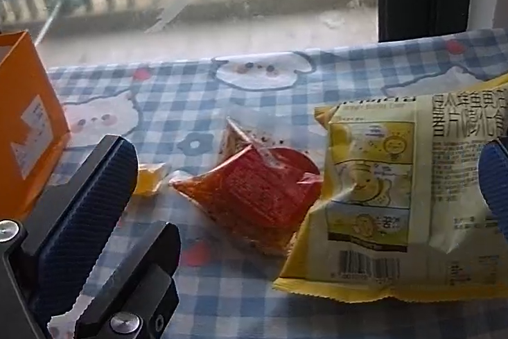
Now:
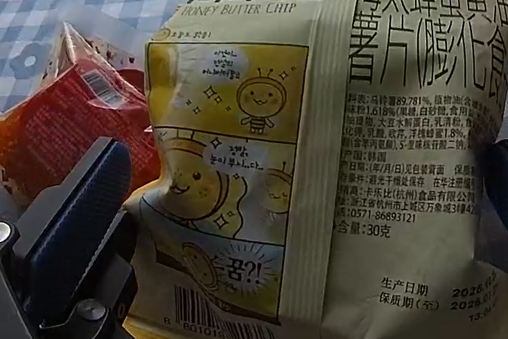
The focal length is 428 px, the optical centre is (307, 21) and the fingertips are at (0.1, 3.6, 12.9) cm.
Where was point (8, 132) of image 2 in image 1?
[210, 184]
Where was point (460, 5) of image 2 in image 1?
[480, 101]
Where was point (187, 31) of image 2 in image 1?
[351, 117]
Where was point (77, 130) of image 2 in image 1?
[261, 180]
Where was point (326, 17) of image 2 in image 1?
[420, 109]
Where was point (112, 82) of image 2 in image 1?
[272, 155]
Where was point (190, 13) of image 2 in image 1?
[349, 109]
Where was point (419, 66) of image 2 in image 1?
[463, 129]
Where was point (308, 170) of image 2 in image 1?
[419, 174]
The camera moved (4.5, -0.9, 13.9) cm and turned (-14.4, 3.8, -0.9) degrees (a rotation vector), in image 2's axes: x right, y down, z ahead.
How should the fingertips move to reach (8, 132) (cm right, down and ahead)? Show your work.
In image 1: (210, 184)
Lens distortion: too large to triangulate
Depth ~ 14.5 cm
Right of the camera ~ -12.7 cm
Down from the camera ~ 4.7 cm
From the fingertips = (right, down, depth) - fingertips = (-12.7, 4.7, 14.5) - (0.1, 3.6, 12.9) = (-12.8, 1.1, 1.6) cm
Between the fingers? no
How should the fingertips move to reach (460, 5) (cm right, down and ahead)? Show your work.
In image 1: (480, 101)
Lens distortion: too large to triangulate
Depth ~ 11.9 cm
Right of the camera ~ 4.5 cm
Down from the camera ~ -0.5 cm
From the fingertips = (right, down, depth) - fingertips = (4.5, -0.5, 11.9) - (0.1, 3.6, 12.9) = (4.4, -4.1, -1.0) cm
Between the fingers? no
